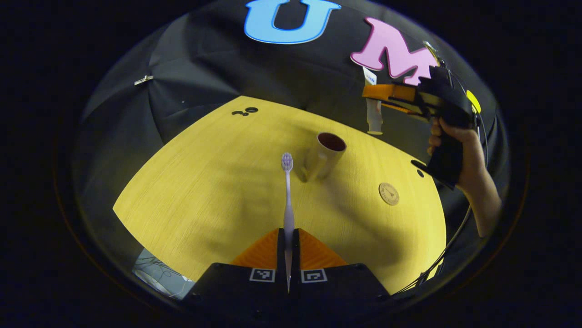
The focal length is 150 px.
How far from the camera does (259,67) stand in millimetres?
436

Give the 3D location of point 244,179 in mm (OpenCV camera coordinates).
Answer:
(-103, 31, 316)

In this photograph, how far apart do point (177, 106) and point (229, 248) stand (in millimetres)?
695

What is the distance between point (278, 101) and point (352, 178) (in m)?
0.486

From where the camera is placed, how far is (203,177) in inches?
11.36

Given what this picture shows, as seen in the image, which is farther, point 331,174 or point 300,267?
point 331,174

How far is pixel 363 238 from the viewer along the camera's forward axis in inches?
10.35

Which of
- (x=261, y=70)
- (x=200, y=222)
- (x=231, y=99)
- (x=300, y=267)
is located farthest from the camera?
(x=231, y=99)

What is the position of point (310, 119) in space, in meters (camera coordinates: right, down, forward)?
(0.088, -0.234, 0.589)

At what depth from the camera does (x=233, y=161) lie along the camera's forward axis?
0.345 m

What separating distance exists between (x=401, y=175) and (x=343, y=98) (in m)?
0.416

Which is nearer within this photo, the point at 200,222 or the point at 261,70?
the point at 200,222

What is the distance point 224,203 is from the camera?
0.263m

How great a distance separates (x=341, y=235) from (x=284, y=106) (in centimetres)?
62.7

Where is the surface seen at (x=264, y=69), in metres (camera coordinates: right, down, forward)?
(-0.102, -0.438, 0.447)

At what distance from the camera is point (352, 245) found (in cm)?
24.9

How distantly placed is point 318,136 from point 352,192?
184 mm

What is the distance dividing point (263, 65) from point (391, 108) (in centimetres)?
53.8

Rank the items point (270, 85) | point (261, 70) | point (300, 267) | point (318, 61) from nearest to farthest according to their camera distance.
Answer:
point (300, 267) → point (318, 61) → point (261, 70) → point (270, 85)

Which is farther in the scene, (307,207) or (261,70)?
(261,70)

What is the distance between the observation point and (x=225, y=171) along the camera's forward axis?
0.318 meters

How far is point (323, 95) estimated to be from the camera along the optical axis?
50.7 cm

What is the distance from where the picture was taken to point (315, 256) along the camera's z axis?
0.279 feet
